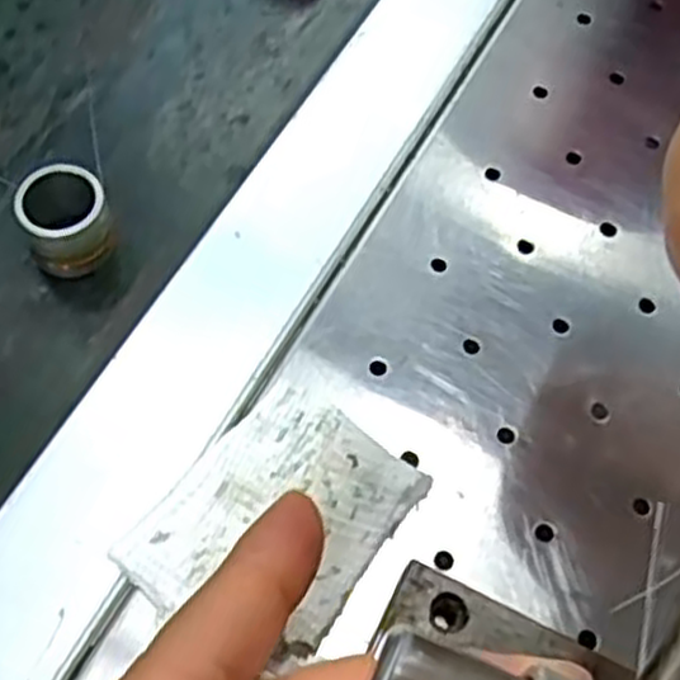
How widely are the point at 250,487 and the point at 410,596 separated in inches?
1.90

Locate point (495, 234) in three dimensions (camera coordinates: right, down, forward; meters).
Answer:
(0.047, -0.032, 0.285)

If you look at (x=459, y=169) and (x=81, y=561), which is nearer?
(x=81, y=561)

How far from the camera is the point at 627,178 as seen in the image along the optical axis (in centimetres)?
29.7

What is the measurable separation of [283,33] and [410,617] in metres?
0.203

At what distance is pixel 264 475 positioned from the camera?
240 millimetres

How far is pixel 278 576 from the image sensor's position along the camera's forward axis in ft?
0.539

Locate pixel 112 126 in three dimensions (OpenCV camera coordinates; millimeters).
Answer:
(-74, -69, 298)

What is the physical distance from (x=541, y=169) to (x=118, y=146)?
13.4cm

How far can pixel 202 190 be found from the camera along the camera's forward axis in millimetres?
289

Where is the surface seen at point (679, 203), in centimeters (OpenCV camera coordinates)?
(6.4, -2.6, 17.9)

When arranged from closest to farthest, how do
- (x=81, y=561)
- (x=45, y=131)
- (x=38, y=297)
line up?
(x=81, y=561), (x=38, y=297), (x=45, y=131)

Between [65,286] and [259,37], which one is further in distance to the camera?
[259,37]

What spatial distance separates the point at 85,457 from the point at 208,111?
0.406ft

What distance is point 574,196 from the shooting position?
0.965ft

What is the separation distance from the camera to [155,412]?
0.253 meters

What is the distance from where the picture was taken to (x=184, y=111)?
11.96 inches

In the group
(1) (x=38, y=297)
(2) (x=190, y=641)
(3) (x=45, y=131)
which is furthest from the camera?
(3) (x=45, y=131)

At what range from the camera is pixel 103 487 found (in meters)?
0.241

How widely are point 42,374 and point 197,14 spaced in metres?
0.146

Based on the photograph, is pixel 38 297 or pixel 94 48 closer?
pixel 38 297

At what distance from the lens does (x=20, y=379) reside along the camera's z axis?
0.840 ft

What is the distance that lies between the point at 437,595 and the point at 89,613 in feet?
0.278
